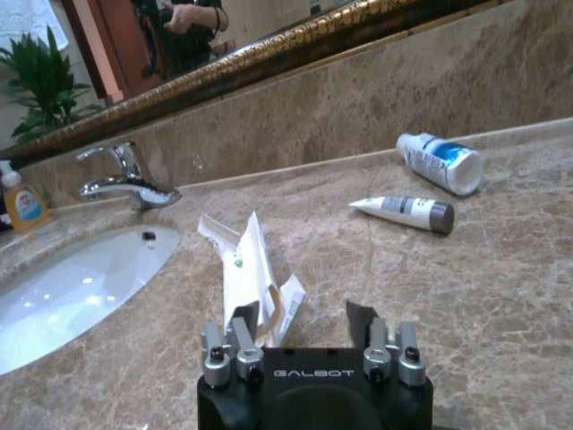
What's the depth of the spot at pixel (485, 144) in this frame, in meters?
0.391
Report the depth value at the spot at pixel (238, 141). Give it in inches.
23.4
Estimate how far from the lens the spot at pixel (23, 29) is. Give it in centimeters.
123.5
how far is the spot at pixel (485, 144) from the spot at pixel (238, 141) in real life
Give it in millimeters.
422
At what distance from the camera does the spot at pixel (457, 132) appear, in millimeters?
429
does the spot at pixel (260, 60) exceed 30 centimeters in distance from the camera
Yes
